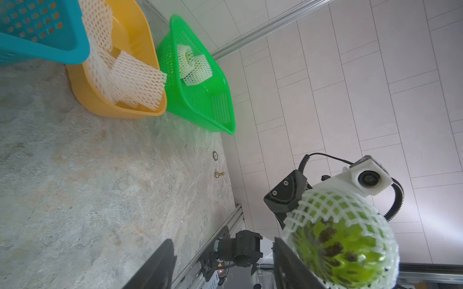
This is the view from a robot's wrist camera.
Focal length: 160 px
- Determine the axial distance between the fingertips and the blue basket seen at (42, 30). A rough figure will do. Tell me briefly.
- Roughly 0.17 m ahead of the tips.
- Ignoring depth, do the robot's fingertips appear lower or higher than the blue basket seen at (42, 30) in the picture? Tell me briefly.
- In the picture, the robot's fingertips appear lower than the blue basket seen at (42, 30).
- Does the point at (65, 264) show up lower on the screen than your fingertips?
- Yes.
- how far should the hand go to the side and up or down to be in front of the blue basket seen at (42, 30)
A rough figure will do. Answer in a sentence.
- Shift 0.21 m to the left and 0.12 m up.
